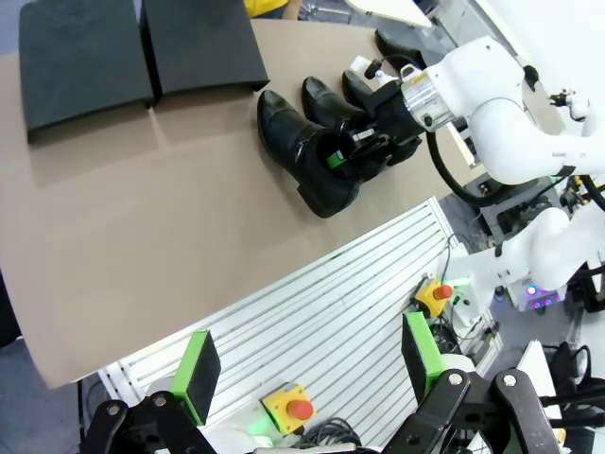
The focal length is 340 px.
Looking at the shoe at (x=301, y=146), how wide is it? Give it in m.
0.104 meters.

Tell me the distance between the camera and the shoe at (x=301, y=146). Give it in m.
0.548 meters.

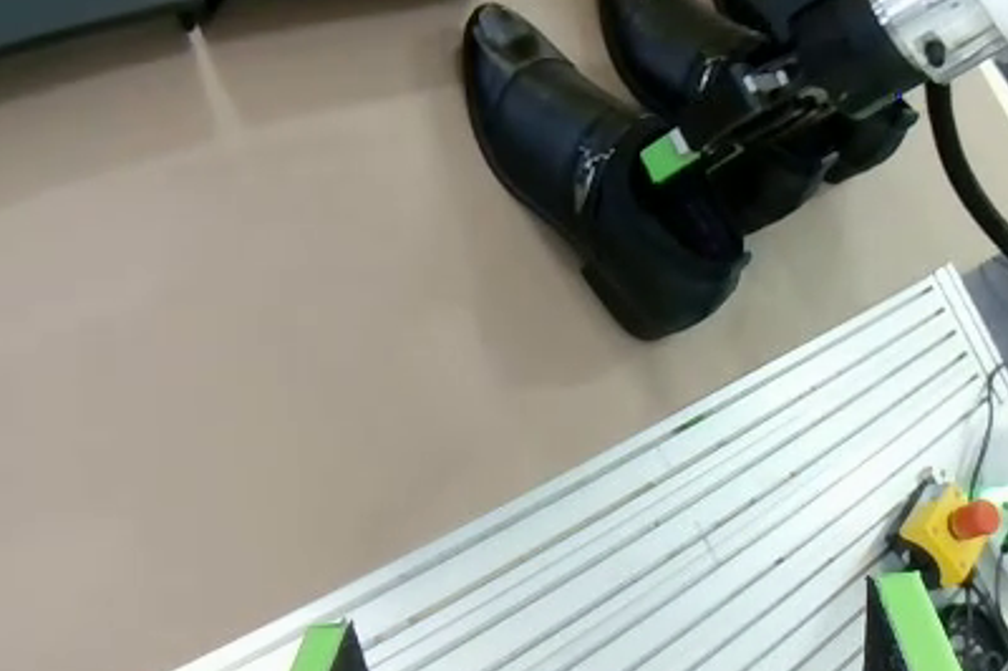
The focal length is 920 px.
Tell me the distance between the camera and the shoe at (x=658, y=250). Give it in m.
0.579 meters.

